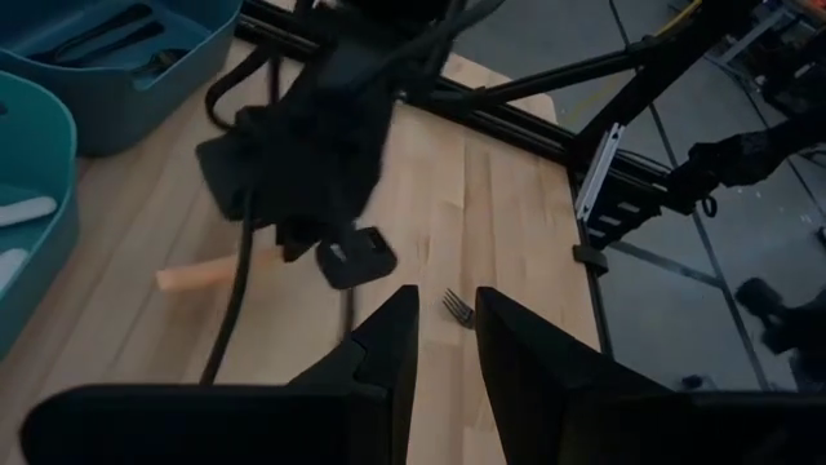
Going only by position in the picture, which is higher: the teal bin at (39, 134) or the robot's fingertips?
the teal bin at (39, 134)
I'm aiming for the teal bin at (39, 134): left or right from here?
left
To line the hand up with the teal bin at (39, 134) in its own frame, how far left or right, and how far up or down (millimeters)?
287 mm left, then 22 mm up
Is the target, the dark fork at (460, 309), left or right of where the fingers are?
right
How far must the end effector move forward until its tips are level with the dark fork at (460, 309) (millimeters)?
319 mm
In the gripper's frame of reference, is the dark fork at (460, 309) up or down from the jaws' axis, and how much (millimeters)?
182 mm down
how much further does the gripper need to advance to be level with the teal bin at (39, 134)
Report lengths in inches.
8.4 in
